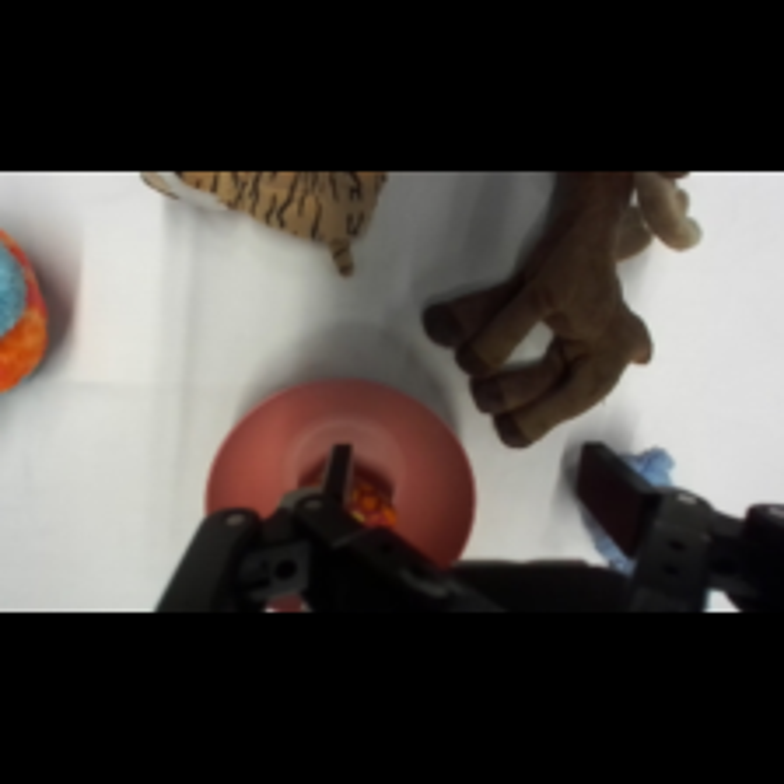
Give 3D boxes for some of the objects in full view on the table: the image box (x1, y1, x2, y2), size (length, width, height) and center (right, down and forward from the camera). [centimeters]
- brown moose plush toy: [424, 172, 700, 448], [17.3, 12.4, 6.7], [11.7, -5.7, 28.8] cm

